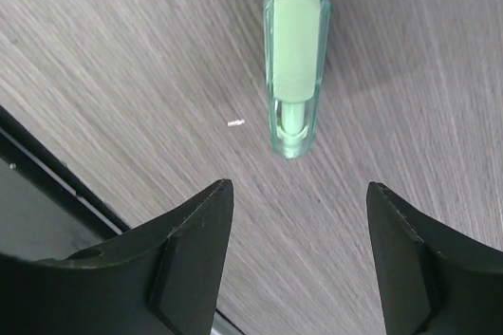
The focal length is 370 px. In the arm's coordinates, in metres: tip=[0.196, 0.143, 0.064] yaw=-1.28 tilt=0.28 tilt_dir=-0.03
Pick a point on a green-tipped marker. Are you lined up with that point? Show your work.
Green-tipped marker: at (296, 9)
Going straight down, the gripper lands at: (292, 130)
Offset right in the image ~ 0.003 m
Offset up in the image ~ 0.058 m
Image right, in the arm's axes = (cos(yaw), sin(yaw)) = (cos(-1.28), sin(-1.28)) = (0.287, -0.958)
Image up, in the arm's axes = (-sin(yaw), cos(yaw)) = (0.958, 0.287)
Move = offset right * image right + offset up * image up = 0.003 * (0.287, -0.958) + 0.058 * (0.958, 0.287) = (0.056, 0.014) m
Goal = tip + move = (0.196, 0.143) + (0.056, 0.014) = (0.252, 0.157) m
Distance to move = sqrt(0.056**2 + 0.014**2) = 0.058 m
Lined up (within 0.02 m)? 0.058 >= 0.02, so no
